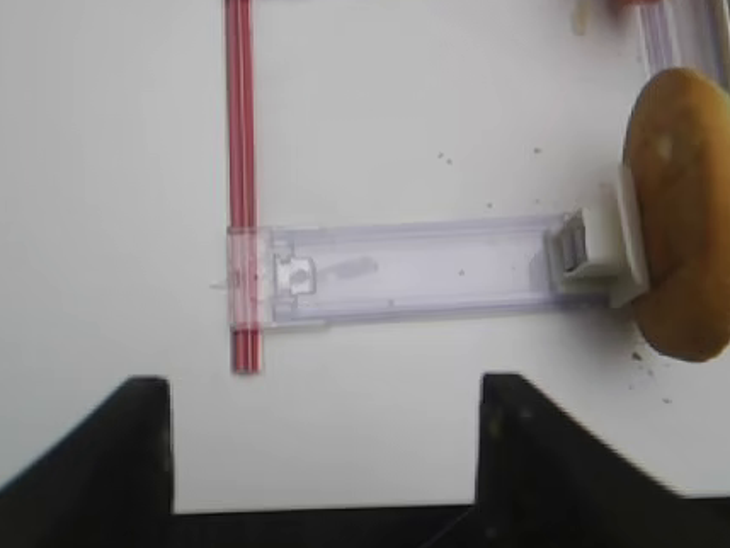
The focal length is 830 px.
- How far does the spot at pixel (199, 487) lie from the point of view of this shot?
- ~0.299 meters
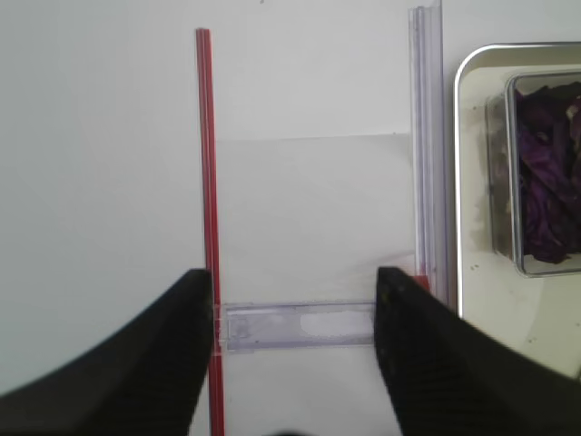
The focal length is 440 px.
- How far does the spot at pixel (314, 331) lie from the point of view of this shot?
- ~0.349 meters
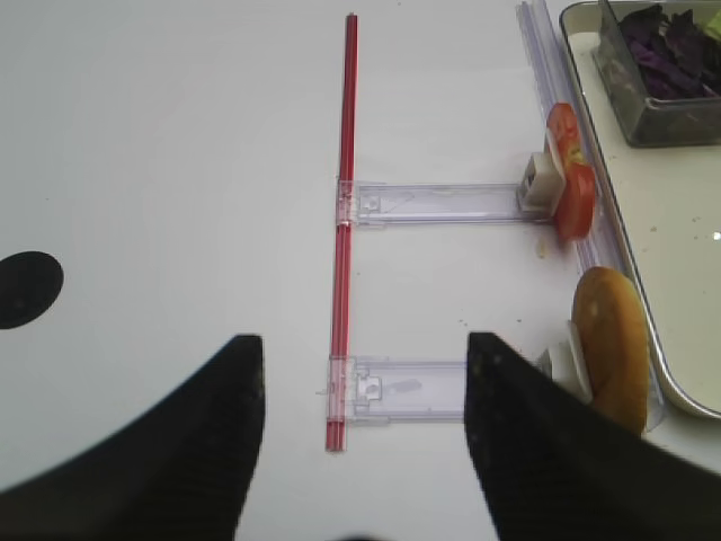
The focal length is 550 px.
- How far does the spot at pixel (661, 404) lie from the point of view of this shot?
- ~0.319 meters
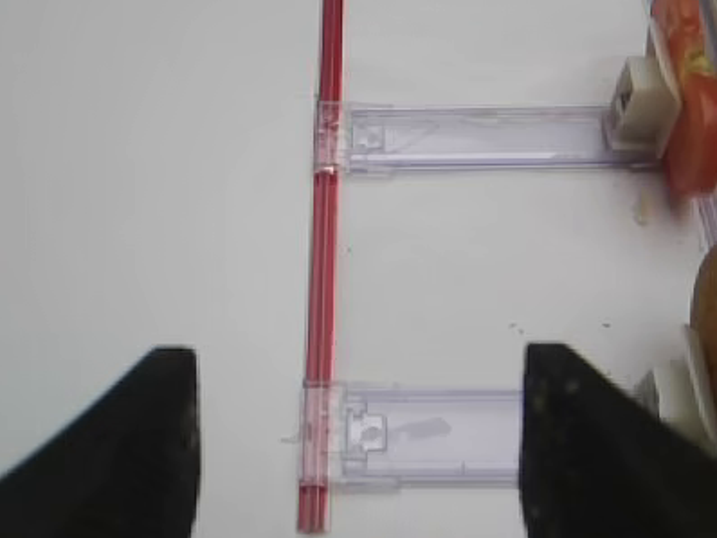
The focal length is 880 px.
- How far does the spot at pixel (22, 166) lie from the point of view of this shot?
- ~0.406 meters
